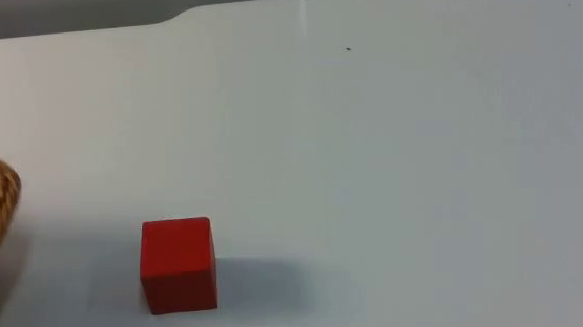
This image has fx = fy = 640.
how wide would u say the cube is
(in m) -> about 0.051 m
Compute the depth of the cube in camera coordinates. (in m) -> about 0.432 m
